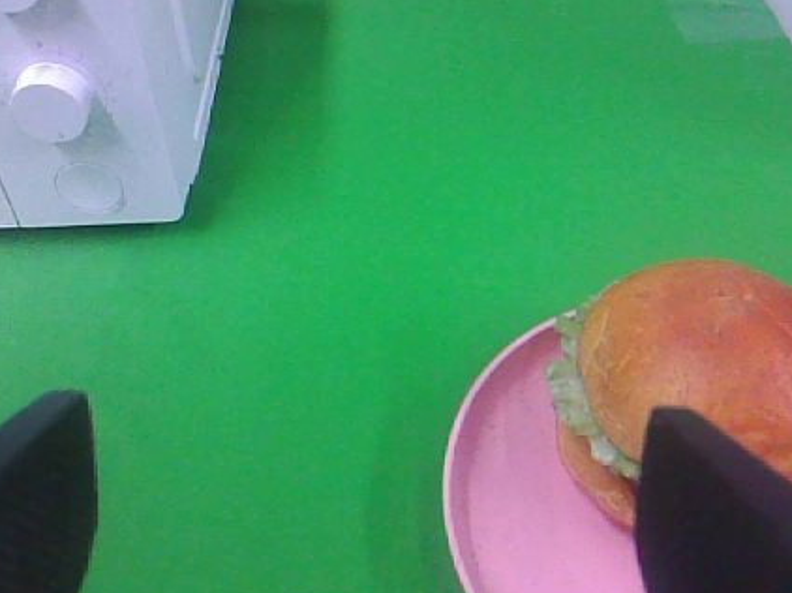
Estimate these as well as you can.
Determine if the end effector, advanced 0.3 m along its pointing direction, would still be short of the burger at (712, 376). No.
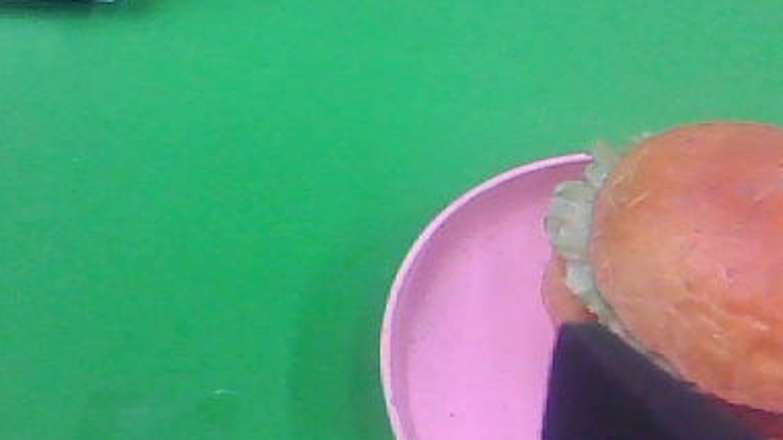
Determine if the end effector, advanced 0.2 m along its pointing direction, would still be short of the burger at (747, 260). No.
